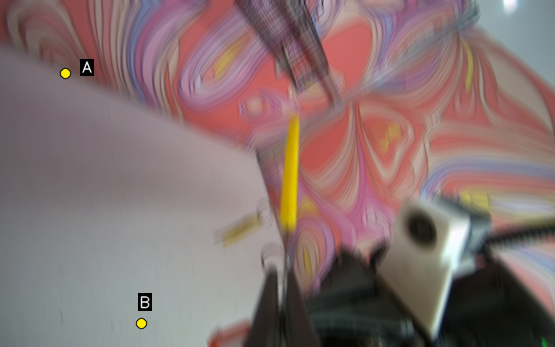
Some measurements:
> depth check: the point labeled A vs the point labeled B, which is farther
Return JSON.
{"result": "point labeled A"}
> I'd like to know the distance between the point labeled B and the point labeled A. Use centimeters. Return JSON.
{"result_cm": 50.4}
